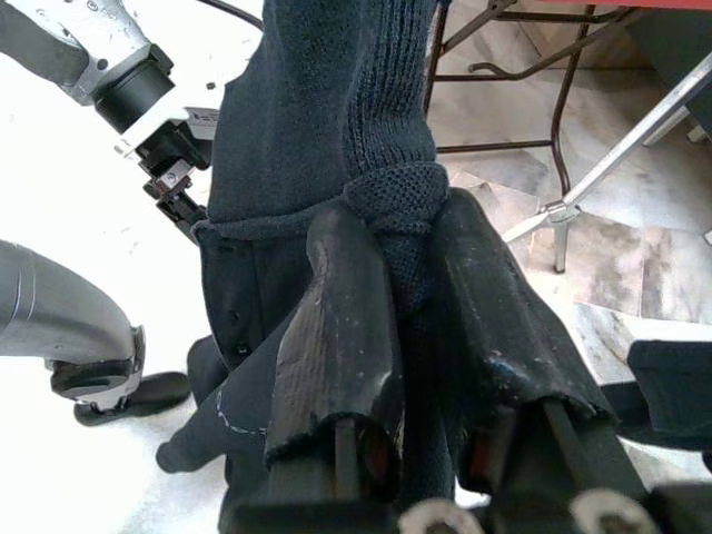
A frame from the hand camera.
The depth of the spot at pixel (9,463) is 75.5 cm.
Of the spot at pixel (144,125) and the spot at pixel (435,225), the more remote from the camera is the spot at pixel (144,125).
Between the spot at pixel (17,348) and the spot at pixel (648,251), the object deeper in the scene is the spot at pixel (648,251).
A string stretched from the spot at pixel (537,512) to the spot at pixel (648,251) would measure 146.2 cm.
